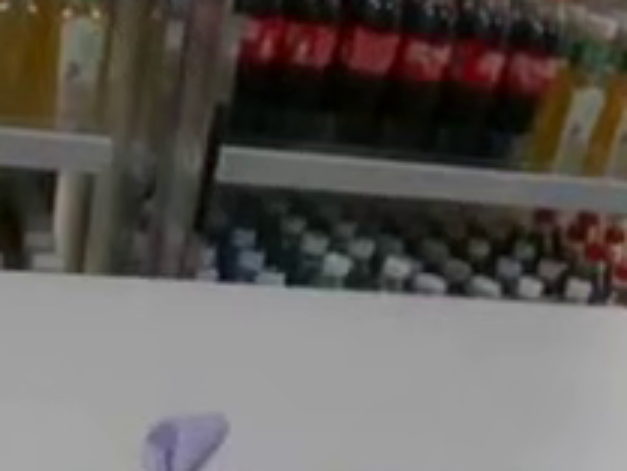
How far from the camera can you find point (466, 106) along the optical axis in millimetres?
1217

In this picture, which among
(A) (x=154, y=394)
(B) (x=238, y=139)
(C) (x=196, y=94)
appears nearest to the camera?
(A) (x=154, y=394)

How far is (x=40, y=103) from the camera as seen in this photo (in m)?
1.006

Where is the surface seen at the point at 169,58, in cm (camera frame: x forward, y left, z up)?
(93.8, 13.9, 16.8)

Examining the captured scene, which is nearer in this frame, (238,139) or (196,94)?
(196,94)

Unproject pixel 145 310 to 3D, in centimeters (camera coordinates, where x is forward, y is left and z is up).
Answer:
(48.0, 8.3, -3.7)

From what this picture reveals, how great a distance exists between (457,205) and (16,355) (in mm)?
1186

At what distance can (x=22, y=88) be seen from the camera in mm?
996

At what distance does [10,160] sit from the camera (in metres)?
0.986

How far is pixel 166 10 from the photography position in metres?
0.926

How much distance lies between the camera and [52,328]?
1.441 ft

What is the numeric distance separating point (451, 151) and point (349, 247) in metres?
0.171

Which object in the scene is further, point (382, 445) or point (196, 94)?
point (196, 94)

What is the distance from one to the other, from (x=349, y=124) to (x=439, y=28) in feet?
0.471

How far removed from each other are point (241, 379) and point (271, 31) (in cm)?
69.5

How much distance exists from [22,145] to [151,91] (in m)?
0.150

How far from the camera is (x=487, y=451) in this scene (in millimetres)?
441

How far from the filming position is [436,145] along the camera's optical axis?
4.033ft

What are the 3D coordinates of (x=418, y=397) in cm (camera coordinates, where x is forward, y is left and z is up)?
(47.2, -4.6, -7.4)

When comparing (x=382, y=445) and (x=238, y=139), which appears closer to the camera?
(x=382, y=445)

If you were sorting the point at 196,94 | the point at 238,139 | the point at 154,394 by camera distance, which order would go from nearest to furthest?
1. the point at 154,394
2. the point at 196,94
3. the point at 238,139

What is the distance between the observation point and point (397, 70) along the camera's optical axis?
1.168 meters

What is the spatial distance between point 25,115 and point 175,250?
0.709ft
